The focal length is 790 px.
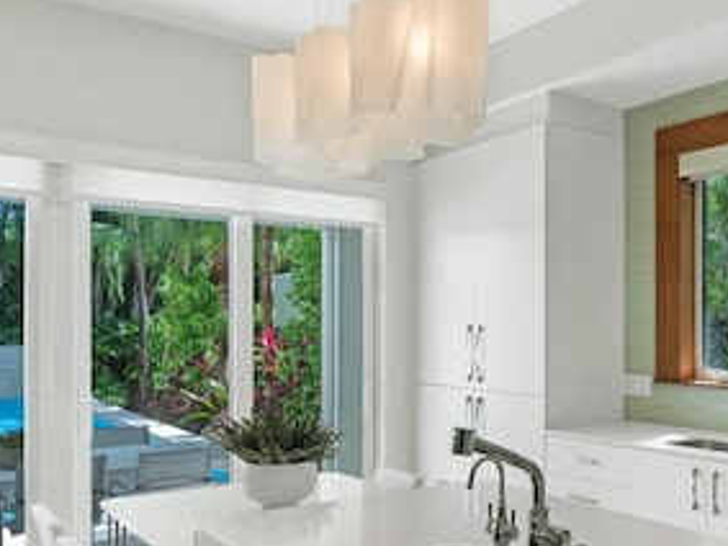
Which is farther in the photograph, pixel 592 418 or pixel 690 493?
pixel 592 418

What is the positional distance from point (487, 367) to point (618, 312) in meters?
0.77

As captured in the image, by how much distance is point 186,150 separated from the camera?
4.29 meters

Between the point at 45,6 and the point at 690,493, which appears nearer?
the point at 690,493

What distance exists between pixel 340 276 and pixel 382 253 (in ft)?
1.09

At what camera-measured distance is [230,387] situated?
4506 millimetres

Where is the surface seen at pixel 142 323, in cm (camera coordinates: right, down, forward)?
(-111, 27, 433)

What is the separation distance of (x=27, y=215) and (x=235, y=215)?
1.00 meters

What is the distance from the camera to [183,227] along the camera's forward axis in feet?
14.7

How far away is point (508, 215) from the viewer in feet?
13.5

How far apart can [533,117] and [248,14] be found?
1477 millimetres

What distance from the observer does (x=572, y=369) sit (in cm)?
389

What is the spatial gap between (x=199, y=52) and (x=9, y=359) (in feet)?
5.87

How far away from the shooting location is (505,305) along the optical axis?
161 inches

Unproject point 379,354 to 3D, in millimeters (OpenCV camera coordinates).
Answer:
(116, 503, 4863)

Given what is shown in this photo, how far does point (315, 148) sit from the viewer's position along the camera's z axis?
2.36 metres

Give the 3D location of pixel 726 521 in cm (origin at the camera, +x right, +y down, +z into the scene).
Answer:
(141, 97, 284)

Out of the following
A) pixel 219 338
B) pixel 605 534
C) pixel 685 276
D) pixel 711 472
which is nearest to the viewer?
pixel 605 534

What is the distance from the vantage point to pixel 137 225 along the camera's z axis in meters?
4.37

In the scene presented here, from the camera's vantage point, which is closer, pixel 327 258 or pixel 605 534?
pixel 605 534

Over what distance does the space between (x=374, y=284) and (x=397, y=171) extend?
705 mm

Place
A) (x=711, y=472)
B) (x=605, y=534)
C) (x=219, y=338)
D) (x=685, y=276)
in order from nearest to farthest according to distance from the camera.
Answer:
1. (x=605, y=534)
2. (x=711, y=472)
3. (x=685, y=276)
4. (x=219, y=338)

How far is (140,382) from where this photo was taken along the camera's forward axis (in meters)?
4.30
